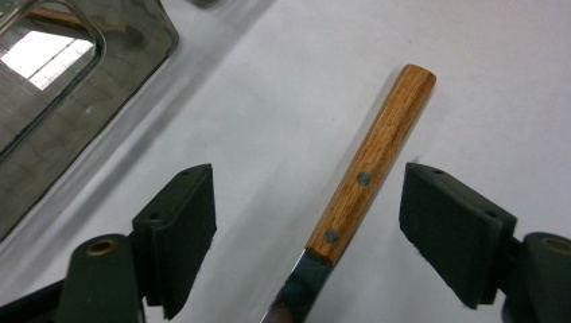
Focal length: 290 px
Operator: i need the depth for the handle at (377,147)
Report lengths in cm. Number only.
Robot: 12.5
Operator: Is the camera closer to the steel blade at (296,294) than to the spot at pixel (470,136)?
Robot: Yes
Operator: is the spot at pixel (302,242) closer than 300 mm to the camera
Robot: Yes
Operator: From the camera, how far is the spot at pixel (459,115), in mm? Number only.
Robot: 138
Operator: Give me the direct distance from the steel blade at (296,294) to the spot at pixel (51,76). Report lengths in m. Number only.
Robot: 0.165
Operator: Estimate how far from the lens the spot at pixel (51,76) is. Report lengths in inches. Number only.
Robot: 6.0
